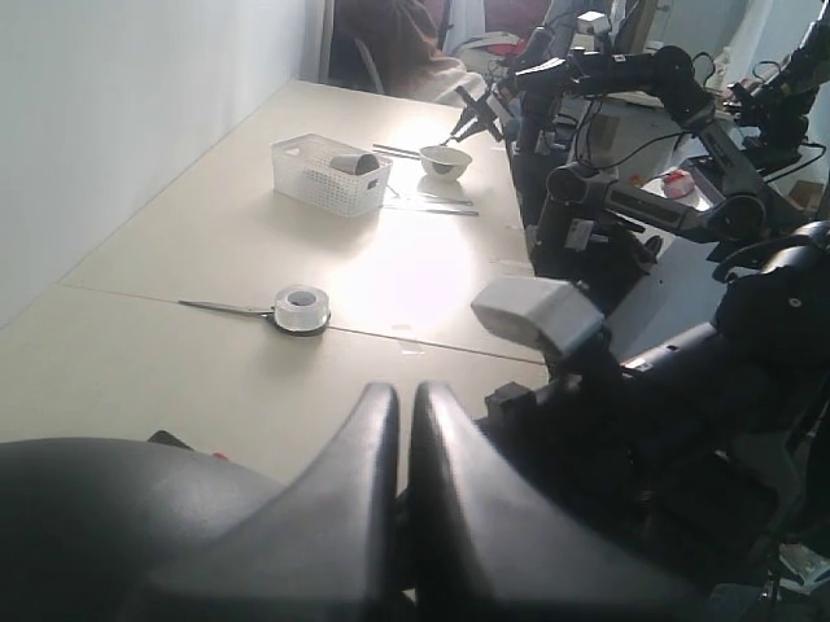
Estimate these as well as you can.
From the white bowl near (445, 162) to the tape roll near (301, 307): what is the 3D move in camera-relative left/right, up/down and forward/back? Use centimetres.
left by 20.2, then down by 27.6, then back by 52.3
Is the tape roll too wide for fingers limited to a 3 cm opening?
Yep
